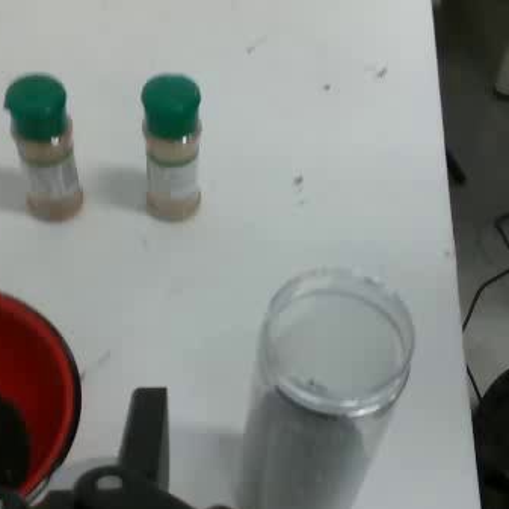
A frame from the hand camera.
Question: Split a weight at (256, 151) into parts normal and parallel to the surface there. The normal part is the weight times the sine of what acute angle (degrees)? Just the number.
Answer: 90

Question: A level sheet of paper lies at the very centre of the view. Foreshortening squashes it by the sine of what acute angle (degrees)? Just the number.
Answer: 53

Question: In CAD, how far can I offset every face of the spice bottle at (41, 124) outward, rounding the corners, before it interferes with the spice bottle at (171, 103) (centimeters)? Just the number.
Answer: 4.3

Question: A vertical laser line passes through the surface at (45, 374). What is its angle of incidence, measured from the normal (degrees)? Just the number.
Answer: 69

